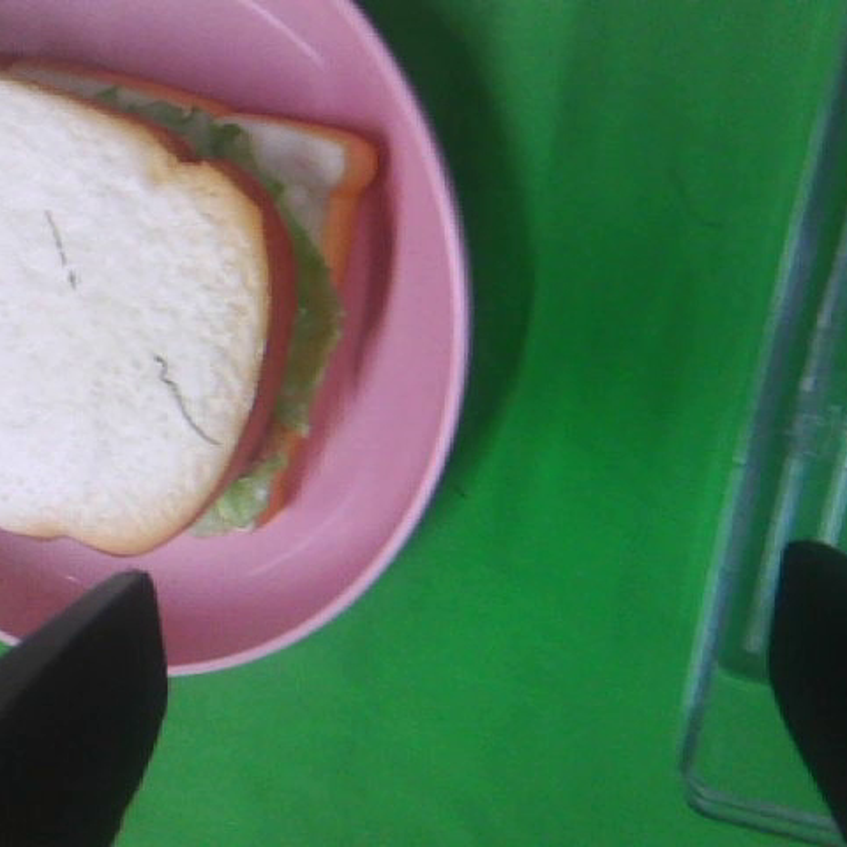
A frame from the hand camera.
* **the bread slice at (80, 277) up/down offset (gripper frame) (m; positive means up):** 0.025
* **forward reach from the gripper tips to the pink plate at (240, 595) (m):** 0.117
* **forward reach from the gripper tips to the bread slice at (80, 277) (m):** 0.094
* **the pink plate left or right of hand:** left
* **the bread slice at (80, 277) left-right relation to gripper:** left
